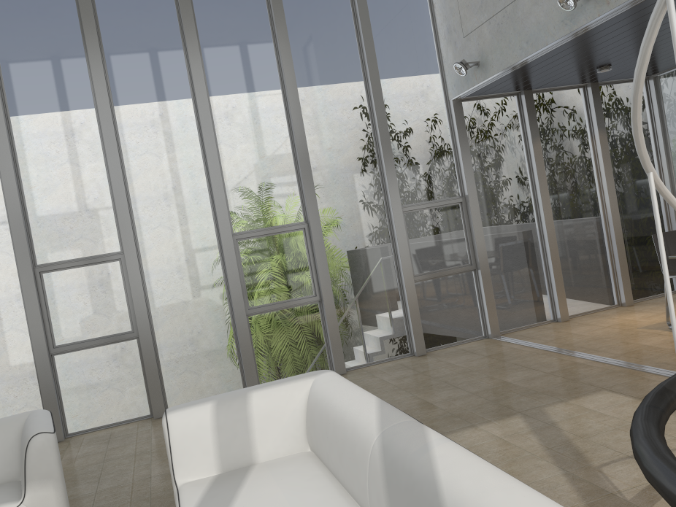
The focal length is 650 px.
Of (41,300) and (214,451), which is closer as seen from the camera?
(214,451)

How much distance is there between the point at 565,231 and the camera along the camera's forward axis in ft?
24.9

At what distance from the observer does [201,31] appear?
649 centimetres

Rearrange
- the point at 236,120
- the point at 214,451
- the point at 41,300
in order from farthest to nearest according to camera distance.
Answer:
the point at 236,120
the point at 41,300
the point at 214,451

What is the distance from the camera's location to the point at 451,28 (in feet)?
22.5

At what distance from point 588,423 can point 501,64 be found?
3485 millimetres

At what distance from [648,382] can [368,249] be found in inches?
123

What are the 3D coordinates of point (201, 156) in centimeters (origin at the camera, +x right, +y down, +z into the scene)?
(-136, -97, 646)

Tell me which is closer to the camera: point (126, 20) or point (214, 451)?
point (214, 451)

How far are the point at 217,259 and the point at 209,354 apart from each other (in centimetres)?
95

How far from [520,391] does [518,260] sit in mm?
2700

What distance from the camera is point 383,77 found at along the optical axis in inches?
276

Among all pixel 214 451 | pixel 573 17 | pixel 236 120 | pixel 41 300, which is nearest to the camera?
pixel 214 451

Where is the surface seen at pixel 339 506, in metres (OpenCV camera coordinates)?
(0.01, 1.00, 2.55)

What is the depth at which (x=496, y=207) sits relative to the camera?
7354mm

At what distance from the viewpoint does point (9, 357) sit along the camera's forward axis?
5.96m

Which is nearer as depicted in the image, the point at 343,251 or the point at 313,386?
the point at 313,386

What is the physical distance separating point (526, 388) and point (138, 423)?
3569 mm

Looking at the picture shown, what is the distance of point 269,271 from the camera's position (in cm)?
663

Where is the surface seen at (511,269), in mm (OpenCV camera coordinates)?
(1989, 184, 7395)

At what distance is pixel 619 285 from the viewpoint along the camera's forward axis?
25.4 ft

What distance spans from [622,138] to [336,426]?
21.3ft

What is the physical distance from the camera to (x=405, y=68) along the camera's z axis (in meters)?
7.08
